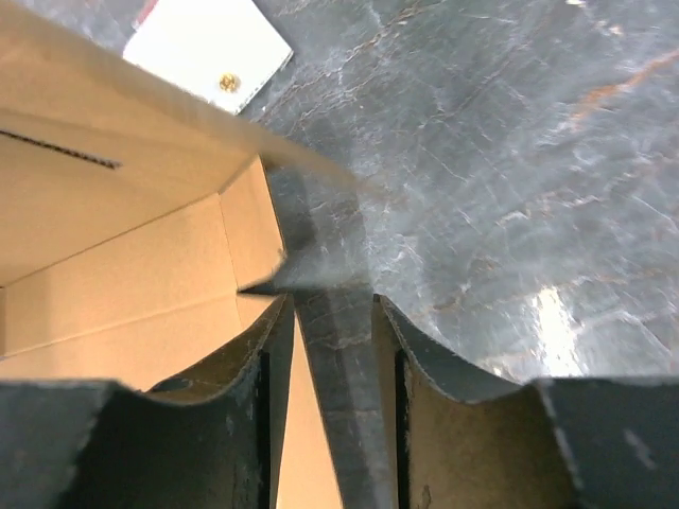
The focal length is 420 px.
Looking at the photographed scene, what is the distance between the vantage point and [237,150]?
0.614 feet

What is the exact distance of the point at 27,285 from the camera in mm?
324

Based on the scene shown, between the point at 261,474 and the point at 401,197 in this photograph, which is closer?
the point at 261,474

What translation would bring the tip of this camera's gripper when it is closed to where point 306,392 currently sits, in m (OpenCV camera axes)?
(-0.014, 0.051, 0.060)

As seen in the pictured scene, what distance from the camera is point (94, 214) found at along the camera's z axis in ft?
0.767

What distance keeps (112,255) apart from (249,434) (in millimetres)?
249

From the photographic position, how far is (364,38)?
0.786 ft

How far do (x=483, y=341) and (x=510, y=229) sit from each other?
0.059 metres

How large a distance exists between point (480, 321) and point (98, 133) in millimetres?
191

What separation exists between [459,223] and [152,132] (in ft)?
0.495

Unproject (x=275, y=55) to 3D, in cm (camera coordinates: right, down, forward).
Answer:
(-3.9, -12.4, 25.7)

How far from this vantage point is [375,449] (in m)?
0.229

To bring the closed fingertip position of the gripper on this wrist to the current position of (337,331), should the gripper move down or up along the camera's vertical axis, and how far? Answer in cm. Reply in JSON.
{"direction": "down", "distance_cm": 2.6}

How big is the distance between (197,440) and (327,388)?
0.658 ft

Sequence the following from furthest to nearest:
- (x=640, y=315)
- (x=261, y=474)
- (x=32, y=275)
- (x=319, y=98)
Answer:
(x=32, y=275), (x=319, y=98), (x=640, y=315), (x=261, y=474)

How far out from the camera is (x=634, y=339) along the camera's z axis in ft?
0.614

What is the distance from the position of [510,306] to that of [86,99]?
199mm

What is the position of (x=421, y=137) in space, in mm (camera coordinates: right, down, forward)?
(46, -64, 226)

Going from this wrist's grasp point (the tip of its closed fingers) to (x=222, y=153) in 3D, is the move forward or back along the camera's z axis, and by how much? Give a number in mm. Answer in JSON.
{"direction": "forward", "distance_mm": 39}

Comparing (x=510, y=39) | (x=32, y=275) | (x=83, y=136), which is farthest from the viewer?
(x=32, y=275)

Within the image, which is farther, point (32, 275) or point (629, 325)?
point (32, 275)

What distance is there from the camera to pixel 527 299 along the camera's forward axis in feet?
0.669

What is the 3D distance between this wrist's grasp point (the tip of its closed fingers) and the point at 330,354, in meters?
0.100

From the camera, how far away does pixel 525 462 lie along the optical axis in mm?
39

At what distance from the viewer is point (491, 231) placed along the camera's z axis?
211 millimetres

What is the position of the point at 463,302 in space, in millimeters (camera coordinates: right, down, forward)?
(65, 25, 215)

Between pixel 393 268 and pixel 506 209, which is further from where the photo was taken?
pixel 393 268
